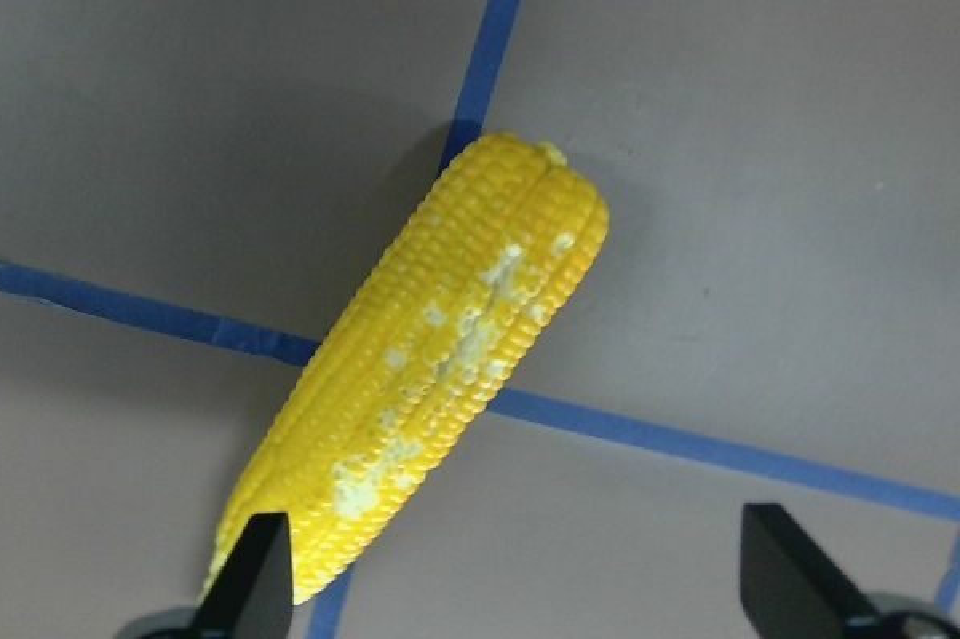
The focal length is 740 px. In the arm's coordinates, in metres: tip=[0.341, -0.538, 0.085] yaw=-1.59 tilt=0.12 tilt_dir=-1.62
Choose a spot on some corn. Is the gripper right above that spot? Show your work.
Corn: pixel (433, 385)
Going straight down, the gripper lands at: (474, 433)
Gap right in the picture ≈ -0.011 m
Gap up in the picture ≈ 0.017 m
Picture right, in the arm's axes = (cos(yaw), sin(yaw)) = (cos(-1.59), sin(-1.59)) = (-0.019, -1.000)
Picture up, in the arm's axes = (-sin(yaw), cos(yaw)) = (1.000, -0.019)
Move = gap right × picture right + gap up × picture up = -0.011 × (-0.019, -1.000) + 0.017 × (1.000, -0.019) = (0.017, 0.011) m
Target = tip + move = (0.341, -0.538) + (0.017, 0.011) = (0.358, -0.527) m
Distance to move = √(0.017² + 0.011²) = 0.02025 m
Lined up (within 0.02 m)? 0.02025 ≥ 0.02, so no
